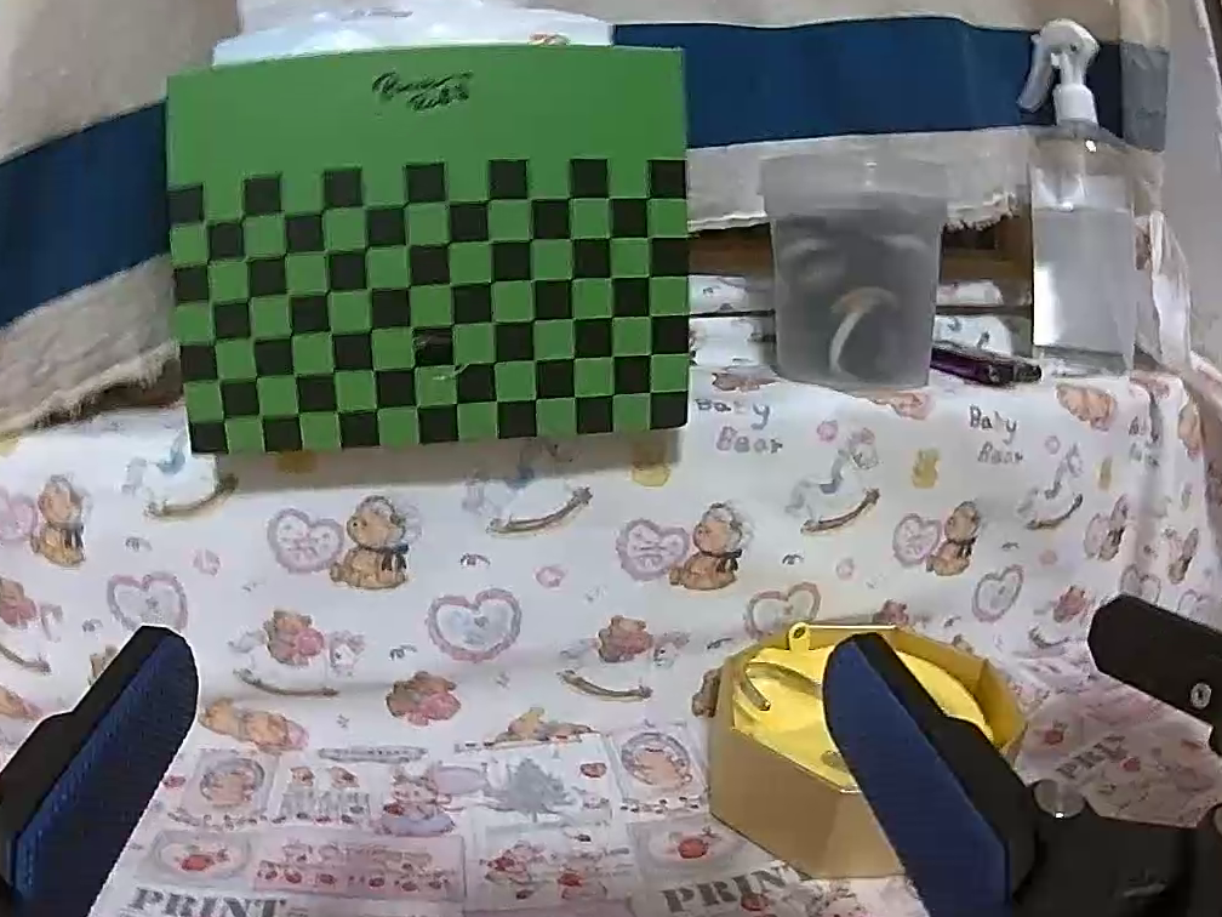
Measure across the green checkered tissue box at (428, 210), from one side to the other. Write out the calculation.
Actual size: about 12.8 cm
Edges: (419, 50), (441, 441)
Size in the image = sqrt((441 - 419)^2 + (441 - 50)^2) = 392 px
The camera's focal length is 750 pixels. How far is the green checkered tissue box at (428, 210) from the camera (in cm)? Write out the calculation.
Depth = focal length * actual size / size in the image = 750 * 12.8 / 392 = 24.5 cm
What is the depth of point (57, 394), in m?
0.274
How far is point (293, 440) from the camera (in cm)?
24.2
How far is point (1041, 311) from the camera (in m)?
0.351
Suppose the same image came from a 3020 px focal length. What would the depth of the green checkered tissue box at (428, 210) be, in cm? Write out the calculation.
Depth = focal length * actual size / size in the image = 3020 * 12.8 / 392 = 98.6 cm
